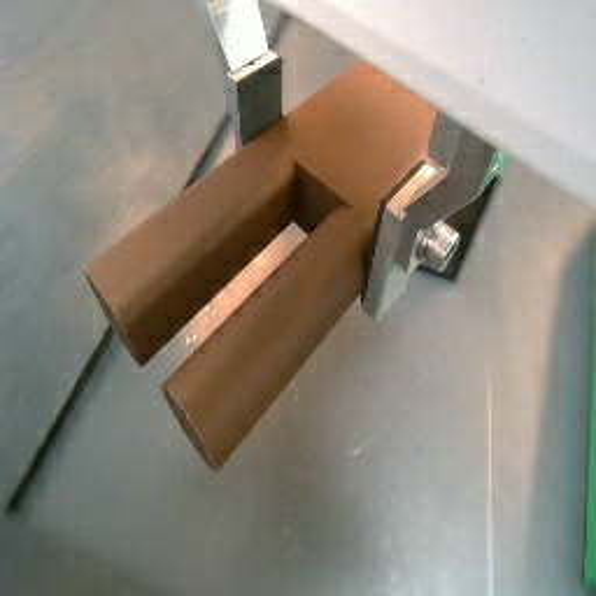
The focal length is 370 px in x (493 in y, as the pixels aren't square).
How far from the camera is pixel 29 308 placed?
21.5 centimetres

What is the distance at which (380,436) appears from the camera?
0.220 m

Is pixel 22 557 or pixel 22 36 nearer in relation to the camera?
pixel 22 557

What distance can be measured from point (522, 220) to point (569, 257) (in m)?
0.040

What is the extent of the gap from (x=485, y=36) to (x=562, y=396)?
24.0 cm

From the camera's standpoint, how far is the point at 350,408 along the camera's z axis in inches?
8.99

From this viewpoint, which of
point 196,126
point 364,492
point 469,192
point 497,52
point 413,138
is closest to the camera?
point 497,52

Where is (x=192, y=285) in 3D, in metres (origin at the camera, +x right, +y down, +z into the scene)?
(-0.035, -0.004, 0.130)

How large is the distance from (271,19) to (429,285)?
32.7cm

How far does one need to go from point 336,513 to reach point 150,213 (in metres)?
0.208

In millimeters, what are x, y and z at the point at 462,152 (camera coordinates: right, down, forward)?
(46, -30, 98)

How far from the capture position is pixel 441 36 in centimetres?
6.1

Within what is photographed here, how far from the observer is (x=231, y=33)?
14.1 centimetres

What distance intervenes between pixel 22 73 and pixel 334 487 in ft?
0.916

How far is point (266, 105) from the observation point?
0.158 meters

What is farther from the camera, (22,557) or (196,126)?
(196,126)

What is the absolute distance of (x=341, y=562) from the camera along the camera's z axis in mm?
189

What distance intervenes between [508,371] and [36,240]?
309mm

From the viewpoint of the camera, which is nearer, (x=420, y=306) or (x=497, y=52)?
(x=497, y=52)

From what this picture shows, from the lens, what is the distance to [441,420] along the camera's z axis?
0.225 m

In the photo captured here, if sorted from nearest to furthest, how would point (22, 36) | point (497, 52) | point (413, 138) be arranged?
point (497, 52) → point (413, 138) → point (22, 36)

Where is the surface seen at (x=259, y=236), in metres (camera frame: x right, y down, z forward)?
(-0.013, -0.020, 0.150)

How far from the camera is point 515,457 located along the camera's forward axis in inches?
8.44
